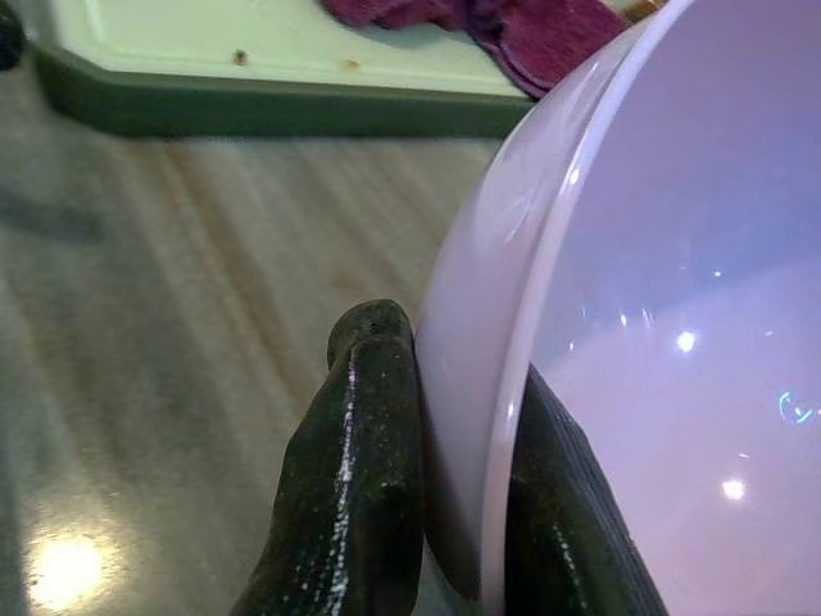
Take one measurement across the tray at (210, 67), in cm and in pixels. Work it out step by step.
Actual span: about 21.9 cm
Edge pixels: (35, 67), (498, 69)
Span in the image = sqrt((498 - 35)^2 + (69 - 67)^2) = 463 px
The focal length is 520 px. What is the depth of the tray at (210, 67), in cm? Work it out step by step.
Distance from the camera = focal length * actual span / span in the image = 520 * 21.9 / 463 = 24.6 cm
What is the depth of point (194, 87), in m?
0.210
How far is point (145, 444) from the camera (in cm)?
15.2
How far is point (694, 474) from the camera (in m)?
0.144
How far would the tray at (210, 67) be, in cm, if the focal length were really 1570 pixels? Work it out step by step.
Distance from the camera = focal length * actual span / span in the image = 1570 * 21.9 / 463 = 74.3 cm
